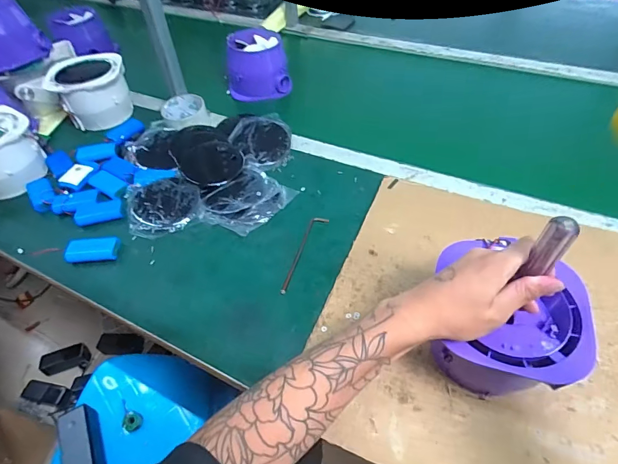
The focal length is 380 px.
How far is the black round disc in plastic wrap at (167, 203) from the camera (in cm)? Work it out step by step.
Edges: (125, 207), (201, 207)
Physical size ~ 12.2 cm
Size in the image = 201 - 125 = 76 px
Distance = focal length * physical size / size in the image = 380 * 12.2 / 76 = 61.0 cm
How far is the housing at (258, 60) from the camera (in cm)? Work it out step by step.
Edges: (258, 27), (258, 102)
Physical size ~ 16.8 cm
Size in the image = 102 - 27 = 75 px
Distance = focal length * physical size / size in the image = 380 * 16.8 / 75 = 85.1 cm
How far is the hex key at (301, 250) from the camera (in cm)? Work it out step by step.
Edges: (325, 219), (280, 293)
Physical size ~ 12.4 cm
Size in the image = sqrt((325 - 280)**2 + (293 - 219)**2) = 87 px
Distance = focal length * physical size / size in the image = 380 * 12.4 / 87 = 54.2 cm
